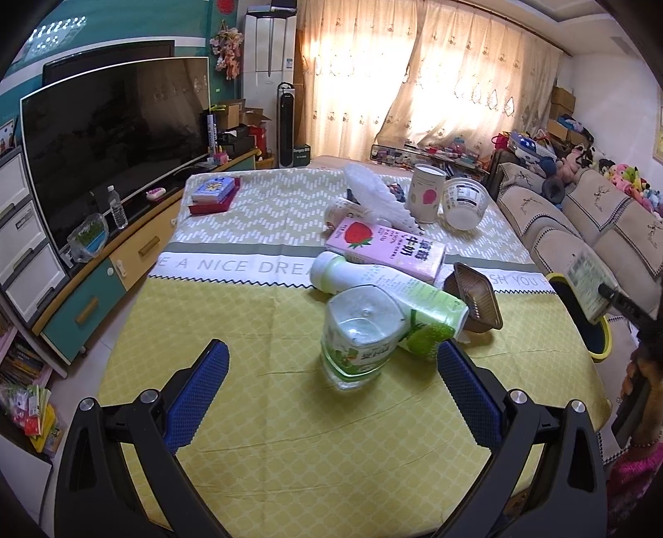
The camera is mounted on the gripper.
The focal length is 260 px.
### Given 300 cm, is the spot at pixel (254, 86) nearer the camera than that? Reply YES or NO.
YES

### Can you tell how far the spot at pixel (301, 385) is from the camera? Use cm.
18.8 cm

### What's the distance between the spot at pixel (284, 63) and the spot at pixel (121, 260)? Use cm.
222.9 cm

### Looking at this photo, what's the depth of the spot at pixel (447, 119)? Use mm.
2181 mm

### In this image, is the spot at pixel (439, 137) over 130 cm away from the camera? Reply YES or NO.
YES

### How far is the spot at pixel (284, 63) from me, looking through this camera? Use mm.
1812 mm

